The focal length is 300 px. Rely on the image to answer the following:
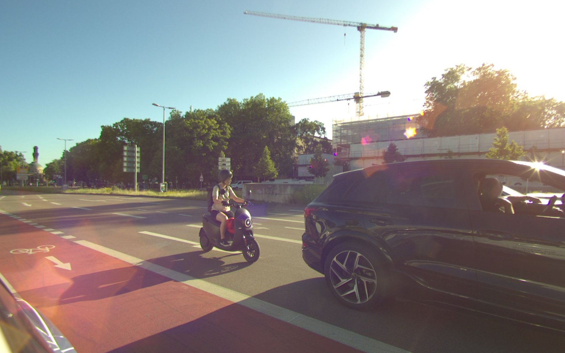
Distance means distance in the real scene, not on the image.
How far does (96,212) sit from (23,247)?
864cm

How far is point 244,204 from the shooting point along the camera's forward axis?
5.67 metres

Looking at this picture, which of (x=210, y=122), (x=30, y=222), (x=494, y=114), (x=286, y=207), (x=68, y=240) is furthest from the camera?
(x=210, y=122)

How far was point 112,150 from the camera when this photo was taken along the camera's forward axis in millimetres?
78340

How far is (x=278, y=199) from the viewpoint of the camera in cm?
1691

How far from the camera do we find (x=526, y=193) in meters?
3.79

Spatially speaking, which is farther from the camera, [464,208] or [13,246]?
[13,246]

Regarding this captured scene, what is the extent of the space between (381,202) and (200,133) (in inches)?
2466

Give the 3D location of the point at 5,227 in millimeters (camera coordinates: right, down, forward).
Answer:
(-9338, 1674, 9911)

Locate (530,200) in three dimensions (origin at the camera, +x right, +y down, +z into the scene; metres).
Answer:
(3.04, 0.29, 3.67)

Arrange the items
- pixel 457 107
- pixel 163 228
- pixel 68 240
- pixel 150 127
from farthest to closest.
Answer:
1. pixel 150 127
2. pixel 457 107
3. pixel 163 228
4. pixel 68 240

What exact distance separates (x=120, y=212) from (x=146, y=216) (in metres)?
3.04

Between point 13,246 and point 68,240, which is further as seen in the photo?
point 68,240

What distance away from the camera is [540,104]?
2161 inches

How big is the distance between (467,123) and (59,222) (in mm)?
56027

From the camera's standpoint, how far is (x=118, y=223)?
34.8 ft

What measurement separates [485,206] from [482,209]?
9 cm

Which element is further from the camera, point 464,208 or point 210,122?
point 210,122

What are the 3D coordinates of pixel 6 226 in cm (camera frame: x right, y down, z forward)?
(-950, 168, 1011)

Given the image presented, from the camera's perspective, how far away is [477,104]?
4832 centimetres

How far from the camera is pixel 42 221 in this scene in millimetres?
11231

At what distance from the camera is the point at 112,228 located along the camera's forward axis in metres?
9.49

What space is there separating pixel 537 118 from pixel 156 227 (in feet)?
223
